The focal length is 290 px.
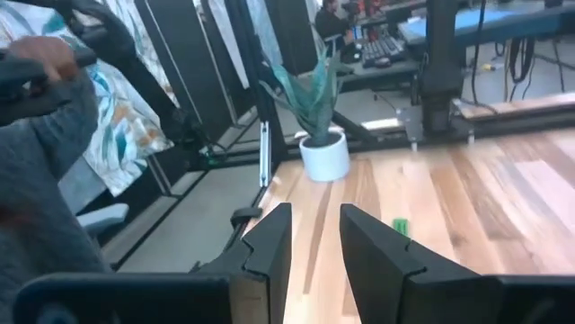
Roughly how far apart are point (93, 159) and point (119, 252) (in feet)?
2.197

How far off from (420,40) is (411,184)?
71.0cm

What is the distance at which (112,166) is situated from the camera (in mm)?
2074

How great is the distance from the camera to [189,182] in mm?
2806

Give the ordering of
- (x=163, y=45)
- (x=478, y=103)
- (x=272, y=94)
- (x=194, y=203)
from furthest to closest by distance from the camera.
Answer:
(x=163, y=45) → (x=194, y=203) → (x=478, y=103) → (x=272, y=94)

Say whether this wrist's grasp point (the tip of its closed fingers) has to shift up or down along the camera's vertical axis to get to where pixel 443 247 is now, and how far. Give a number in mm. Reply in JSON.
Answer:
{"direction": "down", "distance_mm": 89}

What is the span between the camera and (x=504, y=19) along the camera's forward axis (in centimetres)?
87.7

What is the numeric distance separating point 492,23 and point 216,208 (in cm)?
196.1

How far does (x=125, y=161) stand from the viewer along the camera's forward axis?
2183 millimetres

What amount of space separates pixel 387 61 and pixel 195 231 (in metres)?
1.640

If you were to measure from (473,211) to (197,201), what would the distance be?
228.5 cm

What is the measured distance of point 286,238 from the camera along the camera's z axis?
0.082 m

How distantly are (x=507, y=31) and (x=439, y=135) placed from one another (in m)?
0.581

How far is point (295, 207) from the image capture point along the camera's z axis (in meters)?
0.540

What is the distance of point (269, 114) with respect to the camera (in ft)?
2.193

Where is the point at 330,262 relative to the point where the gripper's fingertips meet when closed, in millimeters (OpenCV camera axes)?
(47, 117, 293)

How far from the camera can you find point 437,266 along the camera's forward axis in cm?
6.2

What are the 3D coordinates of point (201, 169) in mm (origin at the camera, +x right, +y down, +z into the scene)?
(-242, 16, 814)

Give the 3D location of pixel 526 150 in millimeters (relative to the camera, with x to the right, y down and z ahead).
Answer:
(422, -24, 515)

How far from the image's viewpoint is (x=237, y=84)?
149.67 inches

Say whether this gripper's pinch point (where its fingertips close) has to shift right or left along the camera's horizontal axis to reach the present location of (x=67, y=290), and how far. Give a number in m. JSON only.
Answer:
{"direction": "left", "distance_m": 0.038}

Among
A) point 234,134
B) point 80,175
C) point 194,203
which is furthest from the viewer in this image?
point 234,134

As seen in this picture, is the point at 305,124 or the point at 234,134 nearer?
the point at 305,124

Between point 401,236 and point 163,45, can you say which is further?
point 163,45

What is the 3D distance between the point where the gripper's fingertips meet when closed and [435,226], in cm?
36.8

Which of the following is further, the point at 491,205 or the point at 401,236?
the point at 491,205

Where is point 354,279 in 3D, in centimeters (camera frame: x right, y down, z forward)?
(2.0, 3.5, 8.9)
